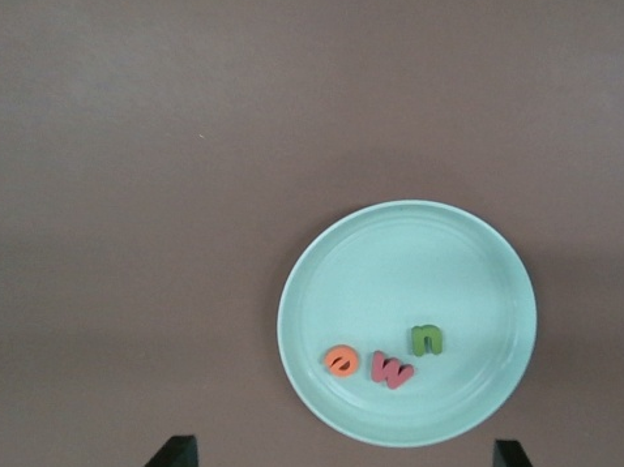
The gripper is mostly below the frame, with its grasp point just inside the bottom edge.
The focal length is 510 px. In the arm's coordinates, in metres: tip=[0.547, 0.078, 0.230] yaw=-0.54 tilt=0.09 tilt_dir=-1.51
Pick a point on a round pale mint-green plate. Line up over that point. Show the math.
Round pale mint-green plate: pixel (396, 268)
Where the gripper would land: (350, 287)
Offset right in the picture ≈ 0.035 m
Offset up in the picture ≈ 0.014 m
Picture right, in the arm's axes = (cos(yaw), sin(yaw)) = (cos(-0.54), sin(-0.54)) = (0.858, -0.514)
Picture up, in the arm's axes = (-sin(yaw), cos(yaw)) = (0.514, 0.858)
Move = offset right × picture right + offset up × picture up = 0.035 × (0.858, -0.514) + 0.014 × (0.514, 0.858) = (0.037, -0.006) m
Target = tip + move = (0.547, 0.078) + (0.037, -0.006) = (0.584, 0.072) m
Distance to move = √(0.037² + (-0.006)²) = 0.037 m
Already lined up (within 0.02 m)? 0.037 ≥ 0.02, so no
